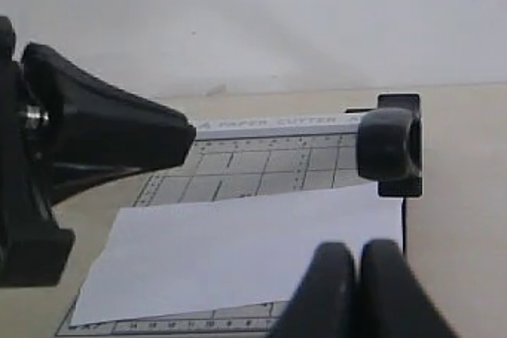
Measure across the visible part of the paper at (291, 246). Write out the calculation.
Actual size ≈ 18.2 cm
Opposite edges: (91, 268), (402, 235)
Apparent size = √((402 − 91)² + (268 − 235)²) = 313 px
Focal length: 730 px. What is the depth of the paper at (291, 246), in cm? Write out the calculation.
Distance = focal length × actual size / apparent size = 730 × 18.2 / 313 = 42.4 cm
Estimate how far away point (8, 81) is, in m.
0.29
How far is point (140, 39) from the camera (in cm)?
70.1
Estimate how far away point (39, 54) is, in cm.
31.1
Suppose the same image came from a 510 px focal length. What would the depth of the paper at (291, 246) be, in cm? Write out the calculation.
Distance = focal length × actual size / apparent size = 510 × 18.2 / 313 = 29.7 cm
